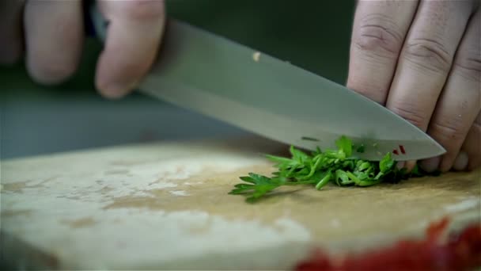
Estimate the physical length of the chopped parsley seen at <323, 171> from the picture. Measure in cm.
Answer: Probably 8.0 cm.
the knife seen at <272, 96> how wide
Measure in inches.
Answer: 1.5 in
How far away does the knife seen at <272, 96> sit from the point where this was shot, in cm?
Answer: About 38.4 cm.
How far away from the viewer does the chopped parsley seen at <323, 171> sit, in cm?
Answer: Roughly 34.1 cm.
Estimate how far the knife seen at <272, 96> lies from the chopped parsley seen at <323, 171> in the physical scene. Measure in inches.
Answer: Best guess: 2.3 in.
